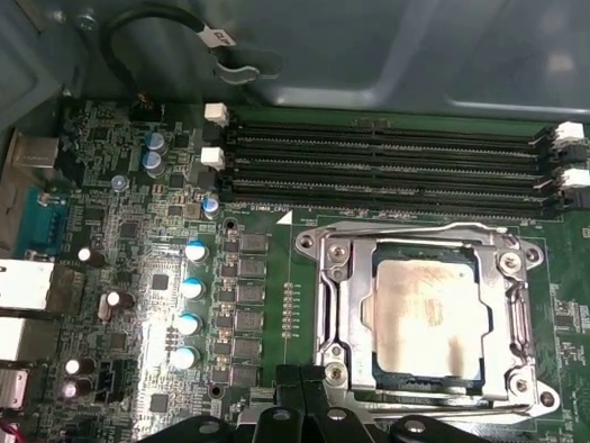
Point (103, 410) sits 7 inches from the camera.
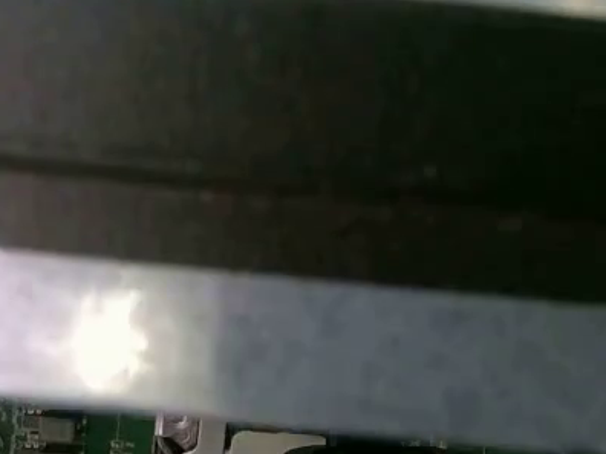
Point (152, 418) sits 7 inches from the camera.
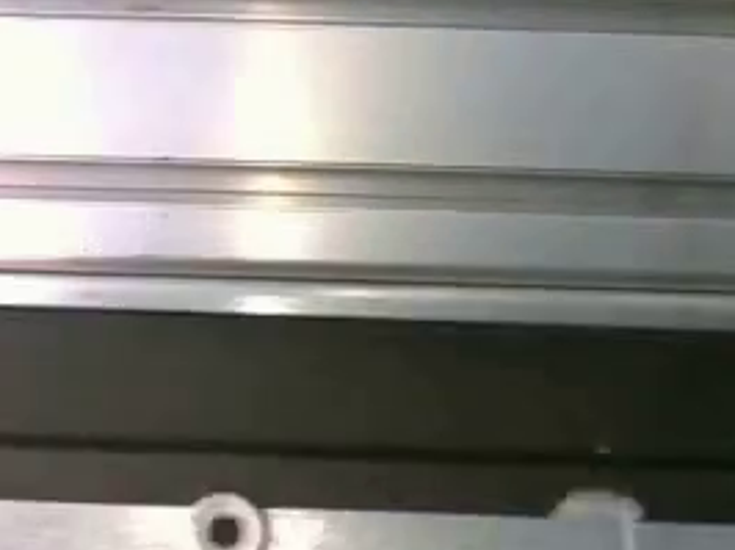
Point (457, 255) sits 10 inches from the camera.
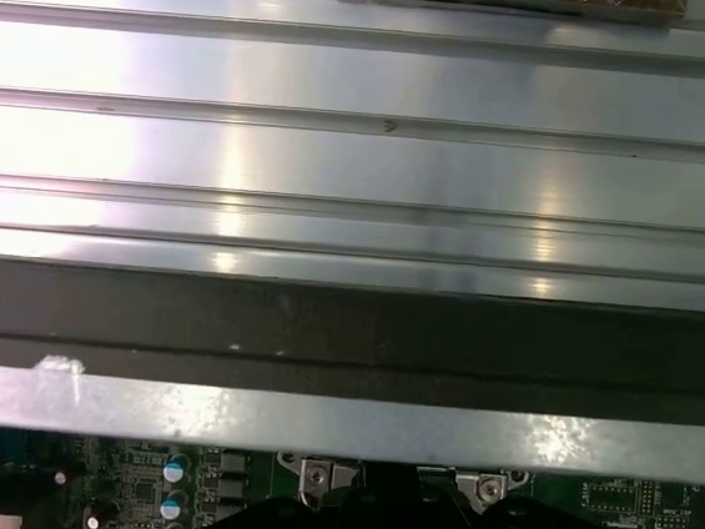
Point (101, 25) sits 9 inches from the camera.
